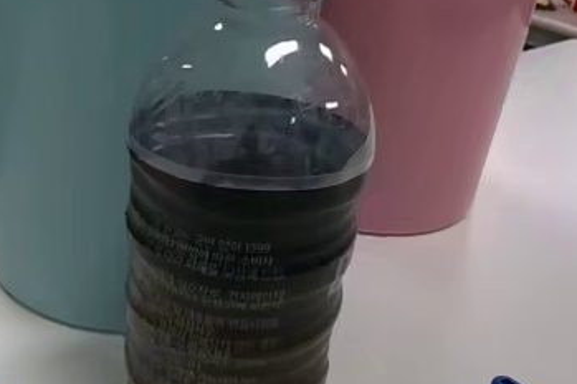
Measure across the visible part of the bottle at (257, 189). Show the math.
Physical span ≈ 6.1 cm
Edge pixels: (131, 187), (360, 192)
Apparent span = √((360 − 131)² + (192 − 187)²) = 229 px
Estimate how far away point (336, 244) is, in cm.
17.6
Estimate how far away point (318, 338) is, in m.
0.193
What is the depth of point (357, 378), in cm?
27.4
